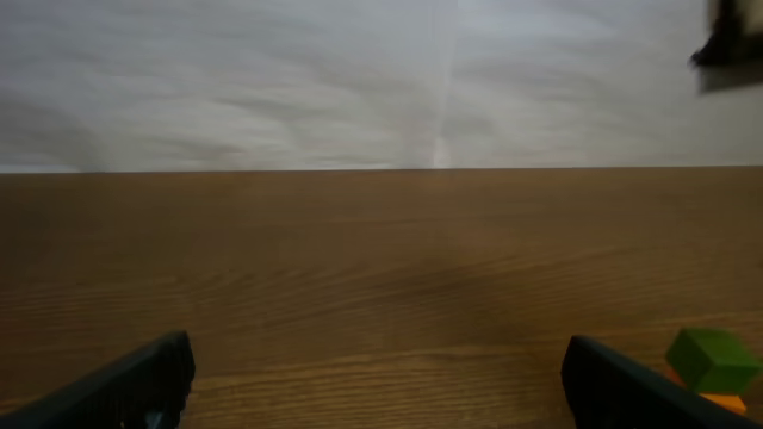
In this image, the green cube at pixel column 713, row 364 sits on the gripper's right.
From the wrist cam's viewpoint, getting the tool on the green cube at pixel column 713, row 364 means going down.
